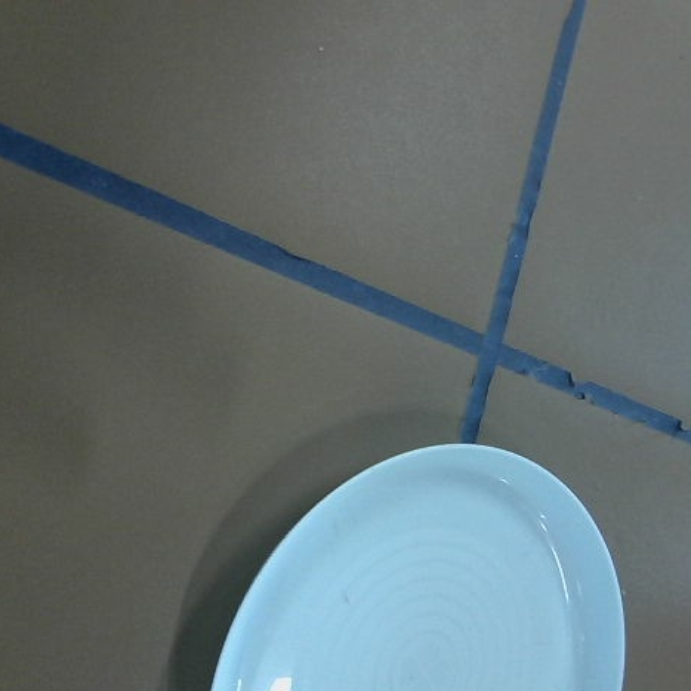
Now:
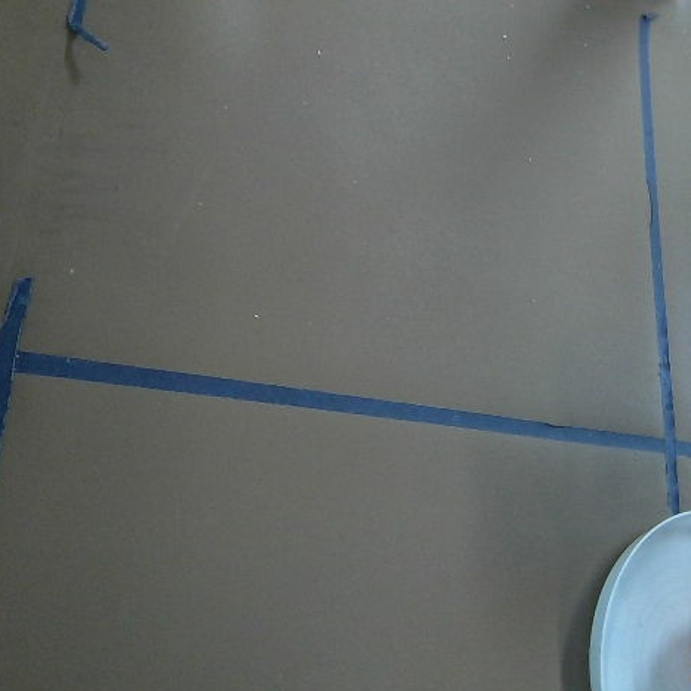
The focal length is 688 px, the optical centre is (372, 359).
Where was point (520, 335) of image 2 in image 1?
[277, 94]
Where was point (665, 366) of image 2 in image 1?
[520, 230]
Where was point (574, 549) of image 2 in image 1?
[268, 456]
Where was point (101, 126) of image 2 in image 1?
out of view
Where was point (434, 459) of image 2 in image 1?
[28, 235]
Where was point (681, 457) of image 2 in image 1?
[502, 370]
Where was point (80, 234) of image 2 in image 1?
out of view
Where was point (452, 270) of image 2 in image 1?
out of view
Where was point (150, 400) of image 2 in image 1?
out of view
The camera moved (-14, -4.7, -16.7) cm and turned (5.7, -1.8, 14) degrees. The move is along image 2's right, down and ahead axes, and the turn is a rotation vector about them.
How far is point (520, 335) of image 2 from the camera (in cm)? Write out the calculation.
In image 1: (277, 94)
Lens distortion: small
Corrected for the turn = (277, 94) rotated by (-5.7, 1.8, -14) degrees = (250, 197)
Disparity in x = 250 - 520 = -270 px
Pixels from centre = 250 - 372 = -122 px
Depth = (focal length * move right - pixels from centre * move ahead) / disparity = (688 * (-14) - (-122) * (-16.7)) / (-270) = (-9632 - 2037.4) / (-270) = -11669.4 / (-270) = 43.2 cm
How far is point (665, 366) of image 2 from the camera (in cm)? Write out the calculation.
In image 1: (520, 230)
Lens distortion: small
Corrected for the turn = (520, 230) rotated by (-5.7, 1.8, -14) degrees = (513, 264)
Disparity in x = 513 - 665 = -152 px
Pixels from centre = 513 - 372 = 141 px
Depth = (focal length * move right - pixels from centre * move ahead) / disparity = (688 * (-14) - 141 * (-16.7)) / (-152) = (-9632 - (-2354.7)) / (-152) = -7277.3 / (-152) = 47.9 cm
